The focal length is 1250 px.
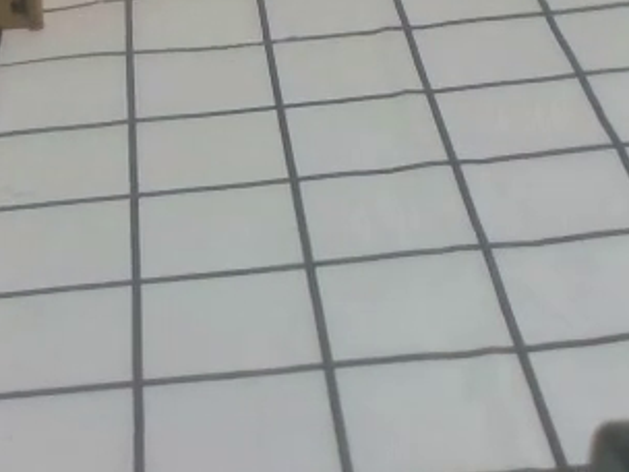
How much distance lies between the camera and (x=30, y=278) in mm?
351

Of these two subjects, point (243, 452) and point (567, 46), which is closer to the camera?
point (243, 452)

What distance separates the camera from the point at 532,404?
1.034 ft

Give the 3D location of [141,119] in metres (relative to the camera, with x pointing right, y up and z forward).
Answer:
(-0.057, 0.039, 0.415)

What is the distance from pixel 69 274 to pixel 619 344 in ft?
0.494

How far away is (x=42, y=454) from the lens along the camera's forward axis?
30.0 cm

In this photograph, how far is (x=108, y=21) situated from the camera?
464 mm

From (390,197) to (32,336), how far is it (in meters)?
0.117

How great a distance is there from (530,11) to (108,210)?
18.2cm

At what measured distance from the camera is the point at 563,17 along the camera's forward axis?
46.2cm

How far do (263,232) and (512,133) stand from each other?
3.61 inches

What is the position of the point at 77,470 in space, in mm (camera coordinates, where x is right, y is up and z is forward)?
(-57, -57, 296)

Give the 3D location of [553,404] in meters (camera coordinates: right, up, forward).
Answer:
(0.059, -0.042, 0.315)

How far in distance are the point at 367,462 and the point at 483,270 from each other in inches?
3.09

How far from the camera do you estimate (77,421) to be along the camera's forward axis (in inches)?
12.15

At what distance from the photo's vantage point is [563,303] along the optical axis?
0.345 m

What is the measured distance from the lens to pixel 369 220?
0.372 meters

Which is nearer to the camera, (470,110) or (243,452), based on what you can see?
(243,452)

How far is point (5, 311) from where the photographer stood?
340 millimetres

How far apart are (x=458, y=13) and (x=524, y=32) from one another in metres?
0.026
